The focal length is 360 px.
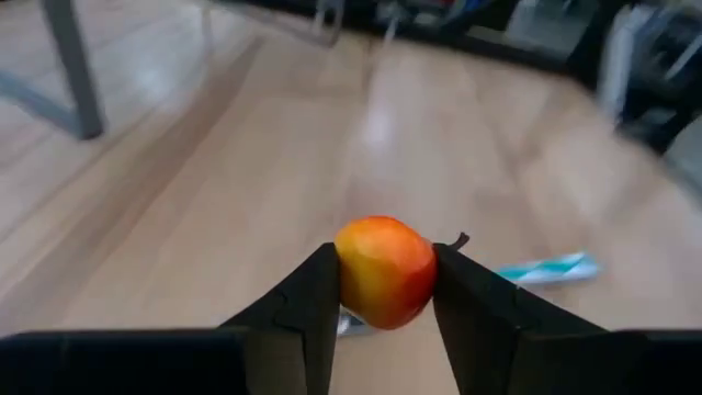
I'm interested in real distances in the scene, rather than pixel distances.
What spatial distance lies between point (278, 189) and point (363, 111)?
0.148m

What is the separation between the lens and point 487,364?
6.9 cm

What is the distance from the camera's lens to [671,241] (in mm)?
280

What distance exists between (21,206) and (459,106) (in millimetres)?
380

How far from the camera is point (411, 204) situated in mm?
250

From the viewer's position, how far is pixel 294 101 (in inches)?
13.09

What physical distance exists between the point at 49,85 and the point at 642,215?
496 millimetres

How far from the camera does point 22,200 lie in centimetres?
18.8

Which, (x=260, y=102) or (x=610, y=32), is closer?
(x=260, y=102)

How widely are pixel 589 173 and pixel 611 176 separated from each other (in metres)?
0.026

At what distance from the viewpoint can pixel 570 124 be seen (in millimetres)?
429

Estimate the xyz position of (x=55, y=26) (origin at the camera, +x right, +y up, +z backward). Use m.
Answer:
(-0.159, 0.093, -0.188)

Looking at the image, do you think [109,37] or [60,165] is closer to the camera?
[60,165]

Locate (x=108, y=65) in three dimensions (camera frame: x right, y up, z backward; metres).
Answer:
(-0.221, 0.122, -0.315)

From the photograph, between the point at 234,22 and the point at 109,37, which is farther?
the point at 234,22

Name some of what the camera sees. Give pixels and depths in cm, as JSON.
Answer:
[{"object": "tiny orange fruit", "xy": [383, 272], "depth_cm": 8.8}]

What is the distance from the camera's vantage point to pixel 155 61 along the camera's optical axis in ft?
1.112

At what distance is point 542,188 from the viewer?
0.993 feet
